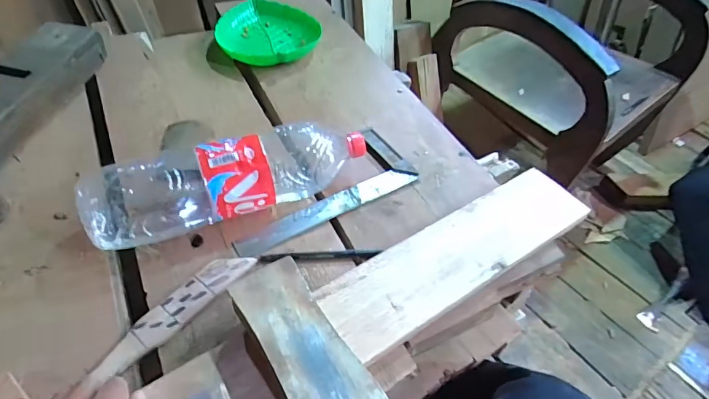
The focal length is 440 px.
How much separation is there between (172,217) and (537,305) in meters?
1.052

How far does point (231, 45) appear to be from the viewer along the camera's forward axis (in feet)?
2.334

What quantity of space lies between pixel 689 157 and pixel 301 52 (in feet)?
5.872

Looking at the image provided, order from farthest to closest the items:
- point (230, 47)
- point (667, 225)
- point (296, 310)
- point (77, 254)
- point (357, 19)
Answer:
point (667, 225) → point (357, 19) → point (230, 47) → point (77, 254) → point (296, 310)

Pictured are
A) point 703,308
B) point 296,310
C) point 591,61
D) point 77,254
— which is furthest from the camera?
point 703,308

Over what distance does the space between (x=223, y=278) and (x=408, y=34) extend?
3.292 ft

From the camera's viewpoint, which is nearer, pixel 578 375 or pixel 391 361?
pixel 391 361

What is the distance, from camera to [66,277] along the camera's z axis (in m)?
0.438

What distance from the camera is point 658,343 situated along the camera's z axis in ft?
3.921

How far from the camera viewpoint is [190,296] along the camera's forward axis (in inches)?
16.95

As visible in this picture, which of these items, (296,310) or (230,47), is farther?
(230,47)

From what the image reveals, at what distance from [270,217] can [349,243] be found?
10.0cm

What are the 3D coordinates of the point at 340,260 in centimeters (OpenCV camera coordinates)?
(-1.6, 6.7, 48.4)

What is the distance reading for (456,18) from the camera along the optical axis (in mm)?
1221

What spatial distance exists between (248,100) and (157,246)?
283 millimetres

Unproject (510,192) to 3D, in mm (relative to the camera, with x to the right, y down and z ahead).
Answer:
(192, -9, 548)

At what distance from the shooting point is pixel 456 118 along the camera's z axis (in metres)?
1.701

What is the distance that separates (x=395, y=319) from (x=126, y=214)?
319 mm

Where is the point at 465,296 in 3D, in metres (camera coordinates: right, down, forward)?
(0.109, 0.095, 0.438)

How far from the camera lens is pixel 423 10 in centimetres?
150.4

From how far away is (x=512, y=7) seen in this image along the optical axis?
1.115 metres

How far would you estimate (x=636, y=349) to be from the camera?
118.5 centimetres

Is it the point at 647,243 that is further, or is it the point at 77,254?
the point at 647,243
